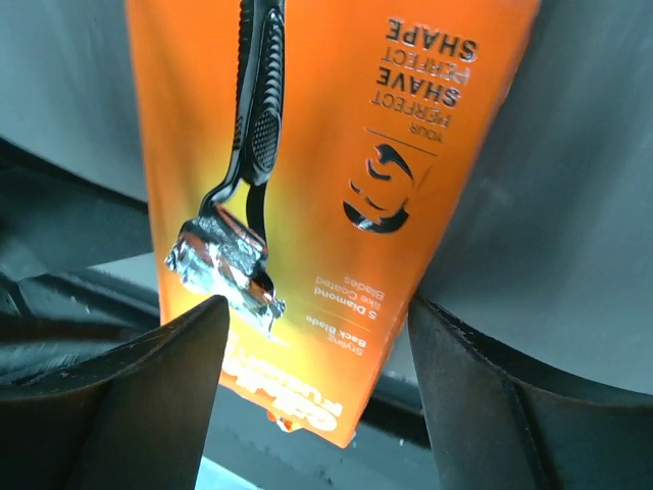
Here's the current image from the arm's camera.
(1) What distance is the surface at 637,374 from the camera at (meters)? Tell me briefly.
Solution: From where the picture was taken, the surface at 637,374 is about 0.122 m away.
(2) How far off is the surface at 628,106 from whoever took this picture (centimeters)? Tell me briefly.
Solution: From the lens, the surface at 628,106 is about 9.2 cm away.
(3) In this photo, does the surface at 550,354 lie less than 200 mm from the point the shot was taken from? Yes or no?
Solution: Yes.
